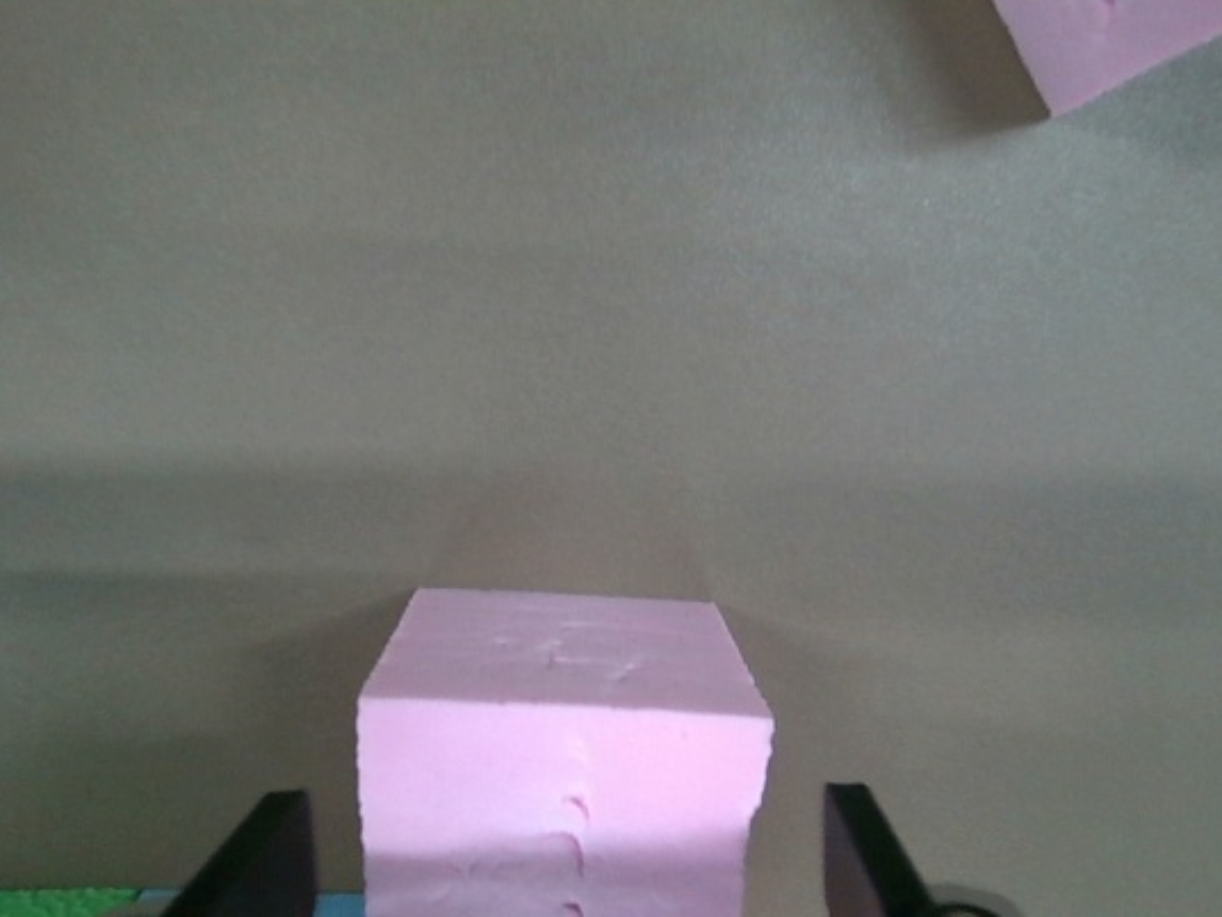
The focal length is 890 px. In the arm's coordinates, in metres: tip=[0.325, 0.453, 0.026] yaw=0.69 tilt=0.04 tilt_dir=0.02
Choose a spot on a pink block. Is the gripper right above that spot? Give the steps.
Pink block: pixel (568, 808)
Where the gripper would land: (569, 803)
Error right in the image ≈ 0.001 m
Error up in the image ≈ 0.017 m
Image right, in the arm's axes = (cos(yaw), sin(yaw)) = (cos(0.69), sin(0.69)) = (0.771, 0.637)
Image up, in the arm's axes = (-sin(yaw), cos(yaw)) = (-0.637, 0.771)
Move = error right · image right + error up · image up = 0.001 · (0.771, 0.637) + 0.017 · (-0.637, 0.771) = (-0.010, 0.014) m
New position = tip + move = (0.325, 0.453) + (-0.010, 0.014) = (0.315, 0.467) m
Length of the move = √((-0.010)² + 0.014²) = 0.017 m
Lined up (within 0.02 m)? 0.017 < 0.02, so yes
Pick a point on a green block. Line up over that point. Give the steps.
Green block: pixel (7, 902)
Where the gripper would land: (569, 803)
Error right in the image ≈ -0.123 m
Error up in the image ≈ -0.033 m
Image right, in the arm's axes = (cos(yaw), sin(yaw)) = (cos(0.69), sin(0.69)) = (0.771, 0.637)
Image up, in the arm's axes = (-sin(yaw), cos(yaw)) = (-0.637, 0.771)
Move = error right · image right + error up · image up = -0.123 · (0.771, 0.637) + (-0.033) · (-0.637, 0.771) = (-0.074, -0.104) m
New position = tip + move = (0.325, 0.453) + (-0.074, -0.104) = (0.251, 0.349) m
Length of the move = √((-0.074)² + (-0.104)²) = 0.128 m
Lined up to begin with (within 0.02 m)? 0.128 ≥ 0.02, so no
